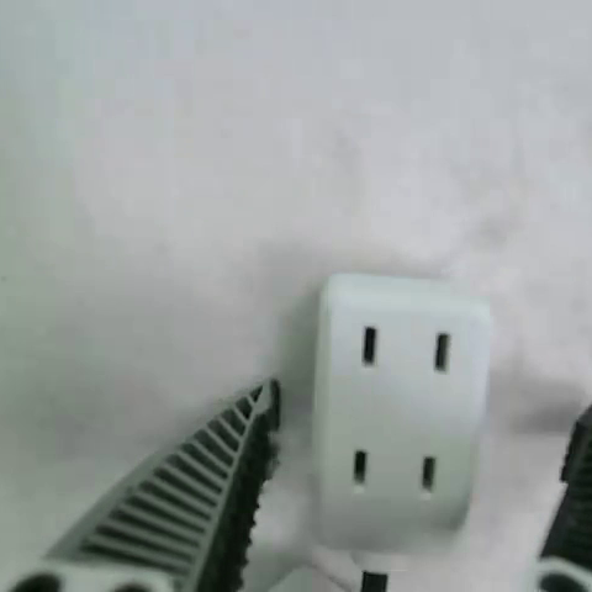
In the real world, how wide is the white outlet block at column 401, row 413?

Best guess: 34 mm.

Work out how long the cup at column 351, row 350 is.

I can't tell, because I don't see any cup.

